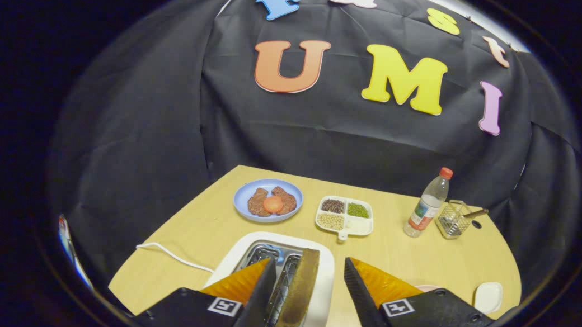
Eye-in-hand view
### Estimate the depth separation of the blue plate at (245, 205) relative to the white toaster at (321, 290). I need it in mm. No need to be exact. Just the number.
363

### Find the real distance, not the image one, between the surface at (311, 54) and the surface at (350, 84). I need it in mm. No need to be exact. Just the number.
224

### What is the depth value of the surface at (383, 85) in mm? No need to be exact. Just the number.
591

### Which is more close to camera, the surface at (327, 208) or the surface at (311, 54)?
surface at (327, 208)

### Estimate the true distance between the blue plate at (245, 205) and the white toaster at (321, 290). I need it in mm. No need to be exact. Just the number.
395

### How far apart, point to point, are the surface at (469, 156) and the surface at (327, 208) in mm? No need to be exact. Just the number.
766

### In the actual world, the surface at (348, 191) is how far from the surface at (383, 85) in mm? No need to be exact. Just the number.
513

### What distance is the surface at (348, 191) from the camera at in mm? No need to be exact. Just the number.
632

